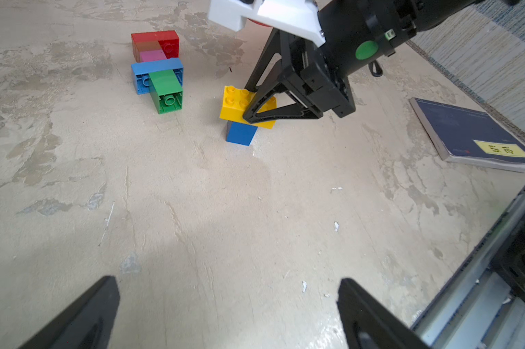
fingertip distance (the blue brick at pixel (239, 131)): 201 mm
